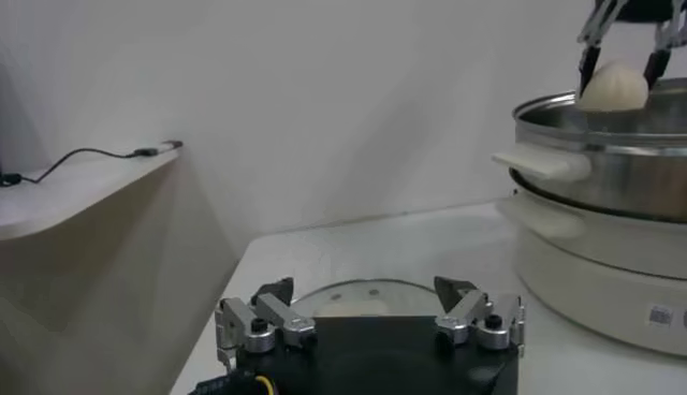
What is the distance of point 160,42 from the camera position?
614 mm

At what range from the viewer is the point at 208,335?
466 mm

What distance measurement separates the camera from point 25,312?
2.700 feet

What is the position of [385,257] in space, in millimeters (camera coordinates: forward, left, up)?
(585, -64, -93)

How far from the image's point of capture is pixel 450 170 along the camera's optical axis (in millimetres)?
691

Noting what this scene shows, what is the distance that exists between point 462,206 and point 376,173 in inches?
7.39

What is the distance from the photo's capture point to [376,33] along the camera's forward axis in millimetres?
604

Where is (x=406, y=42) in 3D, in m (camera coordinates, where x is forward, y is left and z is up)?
(0.608, -0.103, 0.274)

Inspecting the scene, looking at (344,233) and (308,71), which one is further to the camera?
(344,233)

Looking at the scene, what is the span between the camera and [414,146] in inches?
26.59

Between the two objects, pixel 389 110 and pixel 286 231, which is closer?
pixel 389 110

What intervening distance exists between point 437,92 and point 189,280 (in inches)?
25.90

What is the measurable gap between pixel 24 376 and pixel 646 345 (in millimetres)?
1289

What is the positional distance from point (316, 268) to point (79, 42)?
57.6 centimetres

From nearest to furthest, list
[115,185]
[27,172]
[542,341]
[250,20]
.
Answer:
[542,341], [115,185], [250,20], [27,172]

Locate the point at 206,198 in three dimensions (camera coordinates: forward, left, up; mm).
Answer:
(720, 287, 6)

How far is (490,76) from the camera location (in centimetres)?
62.7

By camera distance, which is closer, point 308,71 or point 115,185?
point 115,185

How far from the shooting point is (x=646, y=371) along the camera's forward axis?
32.6 cm

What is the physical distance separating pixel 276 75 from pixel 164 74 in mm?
204

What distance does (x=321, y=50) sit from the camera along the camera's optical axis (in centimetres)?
61.6

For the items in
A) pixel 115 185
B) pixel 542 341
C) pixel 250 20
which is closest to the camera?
pixel 542 341

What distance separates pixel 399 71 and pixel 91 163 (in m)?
0.595
